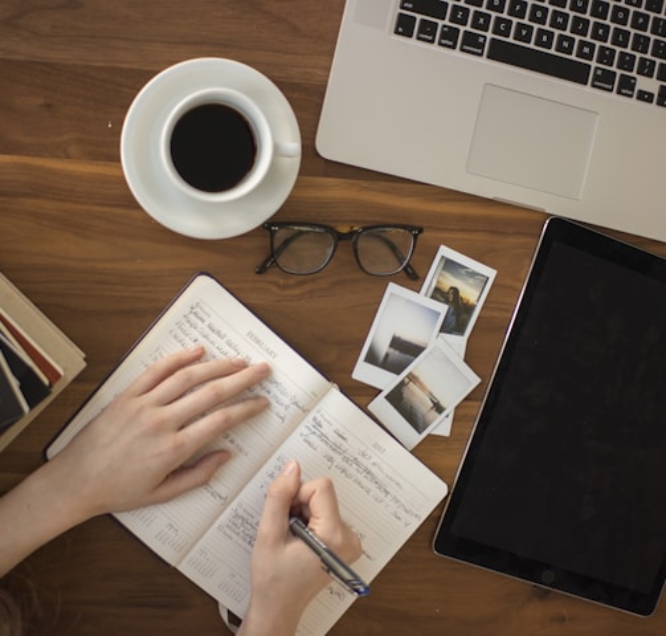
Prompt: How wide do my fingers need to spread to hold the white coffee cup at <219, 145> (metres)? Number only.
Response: 0.092

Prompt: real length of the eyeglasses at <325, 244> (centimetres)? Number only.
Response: 12.6

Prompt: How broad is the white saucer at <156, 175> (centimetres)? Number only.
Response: 14.3

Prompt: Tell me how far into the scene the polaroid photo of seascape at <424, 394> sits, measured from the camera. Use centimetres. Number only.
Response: 101.5

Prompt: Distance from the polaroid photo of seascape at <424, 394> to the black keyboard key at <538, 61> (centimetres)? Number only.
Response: 30.9

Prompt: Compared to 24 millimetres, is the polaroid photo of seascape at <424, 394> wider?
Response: Yes

